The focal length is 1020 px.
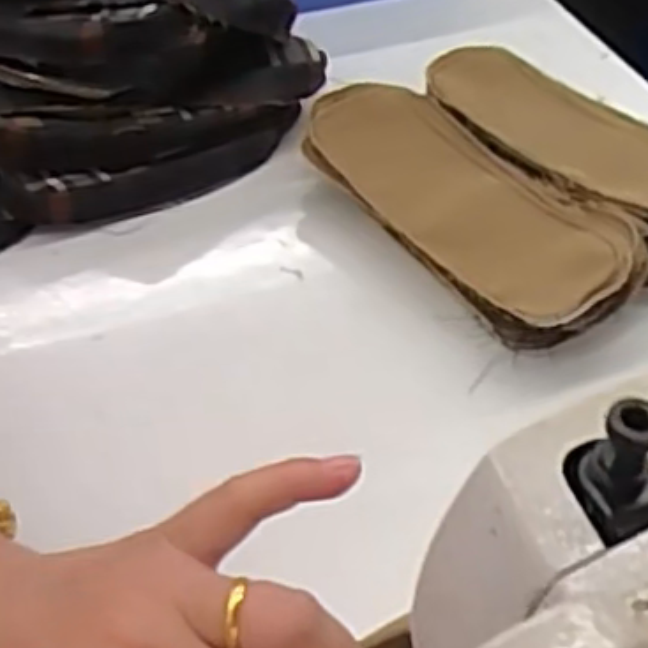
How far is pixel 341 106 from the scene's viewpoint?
1.904 ft

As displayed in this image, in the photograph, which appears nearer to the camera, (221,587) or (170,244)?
(221,587)

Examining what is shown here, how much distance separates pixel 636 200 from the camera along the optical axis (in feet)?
1.779

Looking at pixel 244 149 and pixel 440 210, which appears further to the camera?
pixel 244 149

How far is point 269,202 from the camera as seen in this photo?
58.3 cm

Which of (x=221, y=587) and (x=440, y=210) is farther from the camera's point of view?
(x=440, y=210)

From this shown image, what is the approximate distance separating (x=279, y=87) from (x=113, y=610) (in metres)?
0.383

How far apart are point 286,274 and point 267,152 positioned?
0.326 ft

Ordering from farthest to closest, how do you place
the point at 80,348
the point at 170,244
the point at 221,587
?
1. the point at 170,244
2. the point at 80,348
3. the point at 221,587

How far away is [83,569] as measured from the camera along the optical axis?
293 millimetres

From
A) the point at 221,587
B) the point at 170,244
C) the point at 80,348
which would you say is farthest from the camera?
the point at 170,244

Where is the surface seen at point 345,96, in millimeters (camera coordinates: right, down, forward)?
(12, -131, 584)

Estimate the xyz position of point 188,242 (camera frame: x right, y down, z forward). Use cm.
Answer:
(-7.4, -4.5, 55.5)

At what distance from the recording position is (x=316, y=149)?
0.559 meters

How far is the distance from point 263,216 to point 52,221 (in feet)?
0.383

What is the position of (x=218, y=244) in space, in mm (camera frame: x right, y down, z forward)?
(-58, -43, 555)

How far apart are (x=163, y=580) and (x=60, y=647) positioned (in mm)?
32

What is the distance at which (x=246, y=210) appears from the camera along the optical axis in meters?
0.577

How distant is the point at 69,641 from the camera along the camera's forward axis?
0.270 m

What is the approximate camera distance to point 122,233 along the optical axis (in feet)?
1.819

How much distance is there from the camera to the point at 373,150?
0.563 meters

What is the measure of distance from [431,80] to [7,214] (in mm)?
253

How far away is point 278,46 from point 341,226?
0.116 metres
